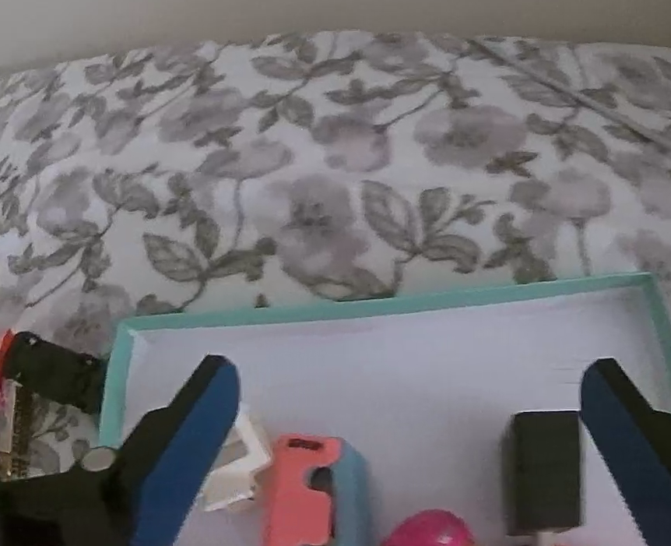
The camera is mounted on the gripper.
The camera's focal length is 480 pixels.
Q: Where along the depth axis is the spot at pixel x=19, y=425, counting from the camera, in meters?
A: 0.250 meters
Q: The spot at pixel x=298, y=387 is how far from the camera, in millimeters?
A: 245 millimeters
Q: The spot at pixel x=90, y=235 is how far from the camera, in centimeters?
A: 32.4 centimeters
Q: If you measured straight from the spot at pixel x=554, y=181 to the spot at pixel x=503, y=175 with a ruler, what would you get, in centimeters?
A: 3.4 centimeters
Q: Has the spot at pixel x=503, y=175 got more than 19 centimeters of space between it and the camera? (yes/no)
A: Yes
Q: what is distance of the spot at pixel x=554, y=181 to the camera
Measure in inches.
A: 11.1 inches
